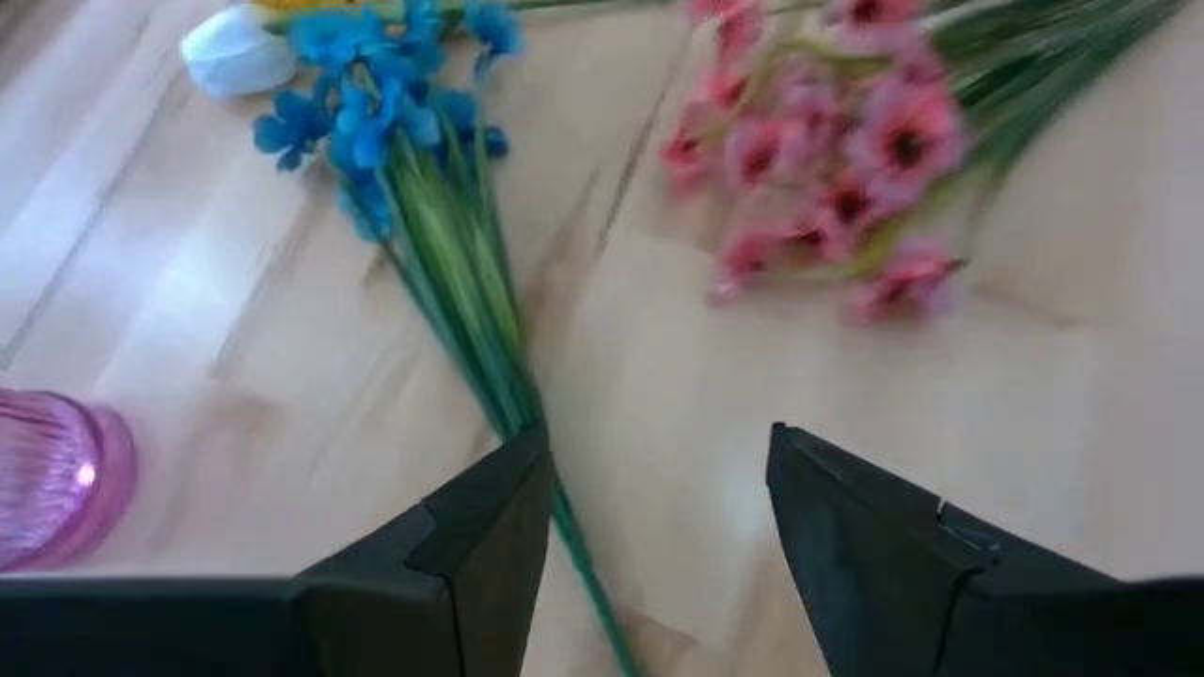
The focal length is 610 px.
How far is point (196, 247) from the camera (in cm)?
26.0
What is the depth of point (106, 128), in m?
0.287
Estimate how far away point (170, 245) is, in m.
0.262
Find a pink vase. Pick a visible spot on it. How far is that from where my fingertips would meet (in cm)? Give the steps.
Where the fingertips would meet: pixel (664, 450), depth ≈ 11.0 cm
Pink vase: pixel (64, 439), depth ≈ 21.1 cm
Ahead = object depth − fingertip depth = 21.1 − 11.0 = 10.1 cm
Right of the fingertips ≈ -20.0 cm
Down from the fingertips ≈ 1.4 cm
Distance = √(ahead² + right² + down²) = √(10.1² + (-20.0)² + 1.4²) = 22.4 cm
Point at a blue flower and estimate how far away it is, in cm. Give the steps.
Location: (290, 130)
Edges: (269, 153), (313, 101)
Apparent span = √((313 − 269)² + (153 − 101)²) = 68 px
Actual span ≈ 2.8 cm
Depth = focal length × actual span / apparent span = 610 × 2.8 / 68 = 25.1 cm
